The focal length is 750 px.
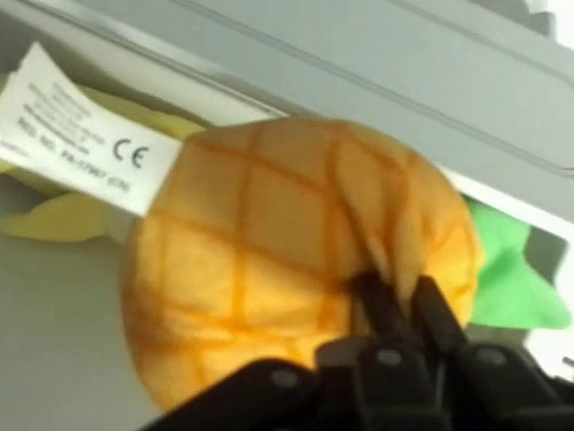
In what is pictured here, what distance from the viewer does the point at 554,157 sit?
0.739 feet

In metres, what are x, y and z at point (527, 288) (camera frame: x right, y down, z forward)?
(0.064, 0.019, 0.203)

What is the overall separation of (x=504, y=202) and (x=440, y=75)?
0.048 metres

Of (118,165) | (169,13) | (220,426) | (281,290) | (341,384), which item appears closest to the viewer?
(220,426)

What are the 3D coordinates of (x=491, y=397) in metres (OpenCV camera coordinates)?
(0.031, 0.028, 0.116)

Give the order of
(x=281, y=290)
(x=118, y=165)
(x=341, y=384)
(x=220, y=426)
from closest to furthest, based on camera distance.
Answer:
1. (x=220, y=426)
2. (x=341, y=384)
3. (x=281, y=290)
4. (x=118, y=165)

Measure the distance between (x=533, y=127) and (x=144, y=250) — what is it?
0.128 m

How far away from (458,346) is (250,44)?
0.115 meters

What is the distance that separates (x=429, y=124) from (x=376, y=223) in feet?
0.213

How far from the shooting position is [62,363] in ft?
0.998

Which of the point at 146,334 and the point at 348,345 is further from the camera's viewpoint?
the point at 146,334

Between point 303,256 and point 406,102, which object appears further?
point 406,102

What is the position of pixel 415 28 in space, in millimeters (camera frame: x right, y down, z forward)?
(41, -60, 244)

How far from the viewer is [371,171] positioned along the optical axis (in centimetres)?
17.1

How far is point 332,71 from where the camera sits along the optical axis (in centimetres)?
21.9

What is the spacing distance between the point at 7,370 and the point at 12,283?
0.041 m

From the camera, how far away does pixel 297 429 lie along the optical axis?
118 millimetres

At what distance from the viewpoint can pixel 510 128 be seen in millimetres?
228

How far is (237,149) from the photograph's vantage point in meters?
0.179

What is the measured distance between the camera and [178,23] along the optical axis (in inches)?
8.28

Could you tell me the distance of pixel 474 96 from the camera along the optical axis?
0.761 feet

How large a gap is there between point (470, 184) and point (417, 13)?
0.071 meters

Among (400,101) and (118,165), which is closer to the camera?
(118,165)
